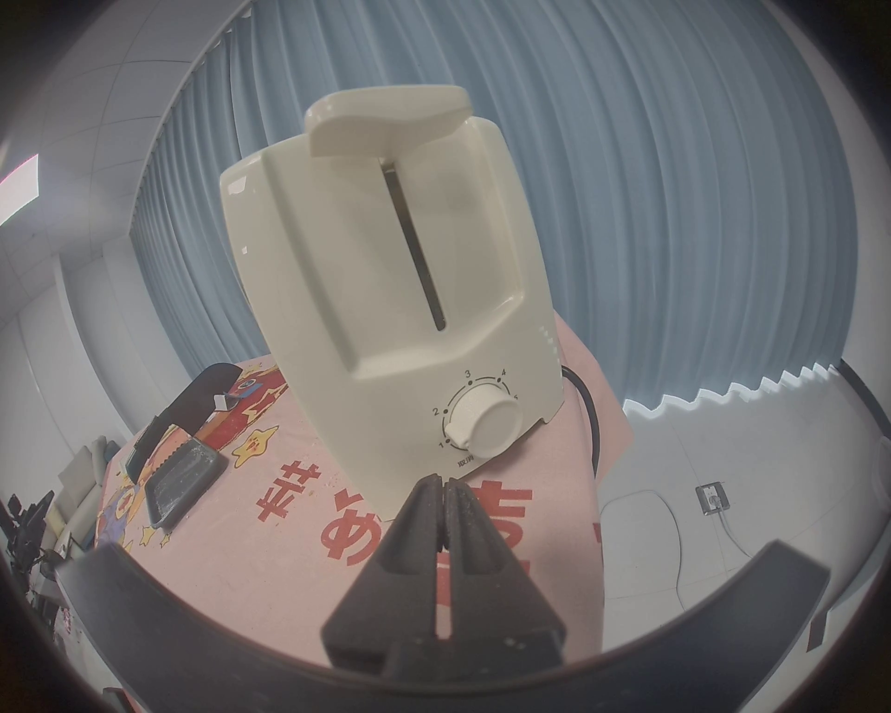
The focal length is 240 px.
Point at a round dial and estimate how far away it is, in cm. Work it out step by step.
Pixel: (482, 418)
Opposite edges: (469, 453), (503, 389)
Size in pixels = √((503 - 469)² + (453 - 389)²) = 72 px
Real size ≈ 2.8 cm
Distance = focal length · real size / size in pixels = 240 · 2.8 / 72 = 9.3 cm
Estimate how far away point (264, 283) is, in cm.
6.0
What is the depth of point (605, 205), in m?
0.594
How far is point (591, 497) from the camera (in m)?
0.088
